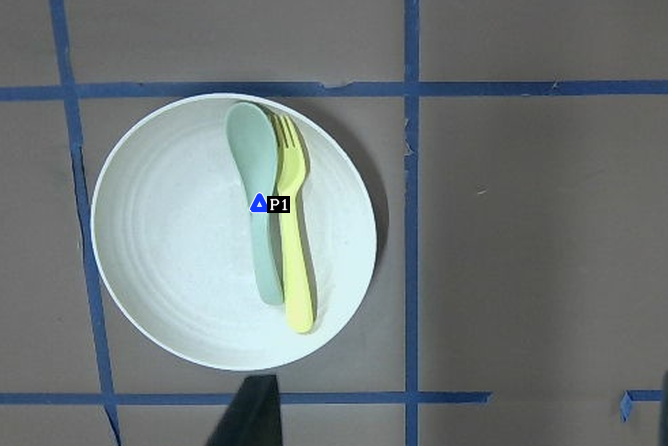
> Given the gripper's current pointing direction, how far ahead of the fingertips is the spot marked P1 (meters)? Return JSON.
{"estimate_m": 0.286}
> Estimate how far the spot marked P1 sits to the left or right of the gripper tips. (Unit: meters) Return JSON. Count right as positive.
{"right_m": -0.132}
